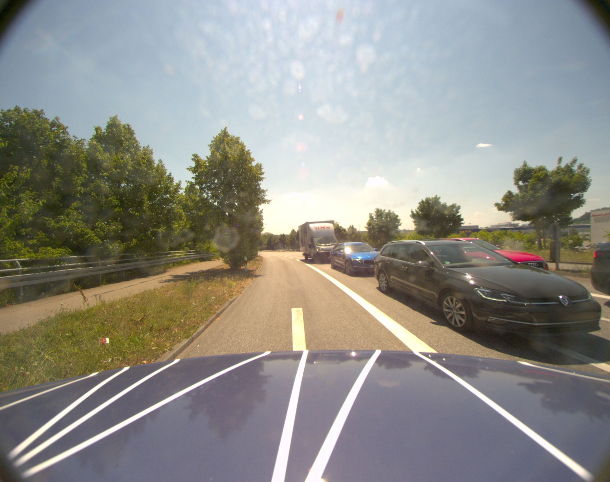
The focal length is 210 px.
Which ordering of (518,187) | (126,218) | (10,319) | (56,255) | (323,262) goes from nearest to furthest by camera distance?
(10,319) → (56,255) → (126,218) → (323,262) → (518,187)

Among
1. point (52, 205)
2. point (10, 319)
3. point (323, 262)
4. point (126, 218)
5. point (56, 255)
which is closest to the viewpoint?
point (10, 319)

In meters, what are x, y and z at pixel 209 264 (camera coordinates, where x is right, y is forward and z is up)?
(-8.32, 18.50, -1.81)

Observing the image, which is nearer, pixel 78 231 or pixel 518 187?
pixel 78 231

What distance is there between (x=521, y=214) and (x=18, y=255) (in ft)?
102

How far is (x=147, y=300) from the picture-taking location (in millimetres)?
5568

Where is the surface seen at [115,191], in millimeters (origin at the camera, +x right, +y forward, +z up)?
(-11295, 12685, 3079)

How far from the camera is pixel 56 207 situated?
773 cm

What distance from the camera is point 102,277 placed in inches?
345

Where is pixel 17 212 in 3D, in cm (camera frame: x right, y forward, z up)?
(-757, 561, 81)

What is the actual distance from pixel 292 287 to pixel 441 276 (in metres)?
5.41

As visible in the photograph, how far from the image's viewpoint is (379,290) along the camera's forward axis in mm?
6229

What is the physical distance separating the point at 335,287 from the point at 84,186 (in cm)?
1173

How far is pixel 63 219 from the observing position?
8.04 meters

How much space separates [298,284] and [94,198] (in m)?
9.51

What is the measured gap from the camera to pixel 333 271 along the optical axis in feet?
38.2

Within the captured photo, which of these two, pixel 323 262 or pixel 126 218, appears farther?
pixel 323 262

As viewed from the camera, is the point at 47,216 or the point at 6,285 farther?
the point at 47,216

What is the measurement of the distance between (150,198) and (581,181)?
105 feet

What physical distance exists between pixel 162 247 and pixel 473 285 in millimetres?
14505

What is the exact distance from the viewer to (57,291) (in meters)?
7.31

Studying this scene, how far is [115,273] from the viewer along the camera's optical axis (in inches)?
368

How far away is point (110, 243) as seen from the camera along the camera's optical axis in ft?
34.1
